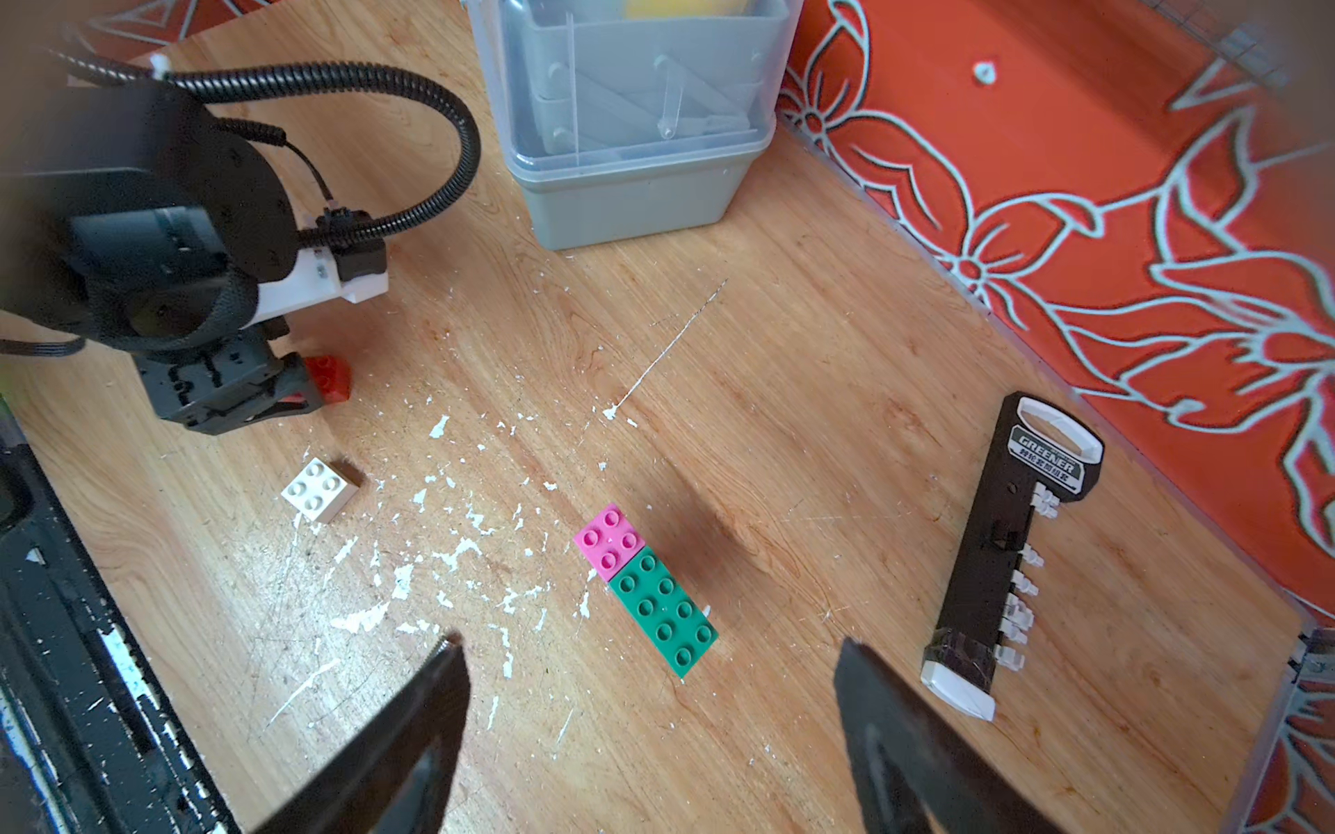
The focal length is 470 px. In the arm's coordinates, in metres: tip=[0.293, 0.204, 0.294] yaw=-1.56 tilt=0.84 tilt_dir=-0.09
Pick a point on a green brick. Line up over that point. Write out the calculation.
Green brick: pixel (646, 589)
Spot straight below the gripper: (612, 620)
Gap right in the image ≈ 0.016 m
Gap up in the image ≈ 0.019 m
Image right, in the arm's axes = (cos(yaw), sin(yaw)) = (cos(-1.56), sin(-1.56)) = (0.011, -1.000)
Image up, in the arm's axes = (-sin(yaw), cos(yaw)) = (1.000, 0.011)
Move = gap right × image right + gap up × image up = 0.016 × (0.011, -1.000) + 0.019 × (1.000, 0.011) = (0.019, -0.016) m
Goal = tip + move = (0.293, 0.204) + (0.019, -0.016) = (0.312, 0.188) m
Length of the move = √(0.019² + (-0.016)²) = 0.025 m
Already lined up (within 0.02 m)? 0.025 ≥ 0.02, so no
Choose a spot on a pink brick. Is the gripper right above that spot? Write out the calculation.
Pink brick: pixel (609, 540)
Spot straight below the gripper: (612, 620)
Gap right in the image ≈ -0.008 m
Gap up in the image ≈ 0.044 m
Image right, in the arm's axes = (cos(yaw), sin(yaw)) = (cos(-1.56), sin(-1.56)) = (0.011, -1.000)
Image up, in the arm's axes = (-sin(yaw), cos(yaw)) = (1.000, 0.011)
Move = gap right × image right + gap up × image up = -0.008 × (0.011, -1.000) + 0.044 × (1.000, 0.011) = (0.044, 0.008) m
Goal = tip + move = (0.293, 0.204) + (0.044, 0.008) = (0.337, 0.212) m
Length of the move = √(0.044² + 0.008²) = 0.045 m
Lined up (within 0.02 m)? 0.045 ≥ 0.02, so no
